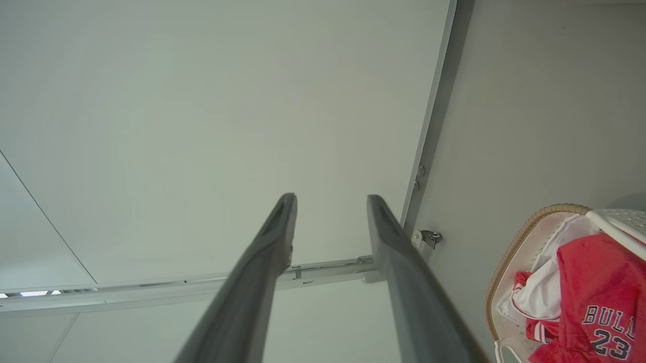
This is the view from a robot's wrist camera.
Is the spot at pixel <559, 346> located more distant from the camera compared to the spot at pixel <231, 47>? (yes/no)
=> no
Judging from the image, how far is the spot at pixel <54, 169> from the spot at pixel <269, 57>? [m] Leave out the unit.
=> 0.642
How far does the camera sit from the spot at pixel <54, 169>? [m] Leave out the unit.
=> 0.623
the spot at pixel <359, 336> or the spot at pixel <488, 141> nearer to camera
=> spot at pixel <488, 141>
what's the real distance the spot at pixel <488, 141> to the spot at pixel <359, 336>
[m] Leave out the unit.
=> 0.673
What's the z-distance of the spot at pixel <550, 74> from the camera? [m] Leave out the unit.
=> 0.446
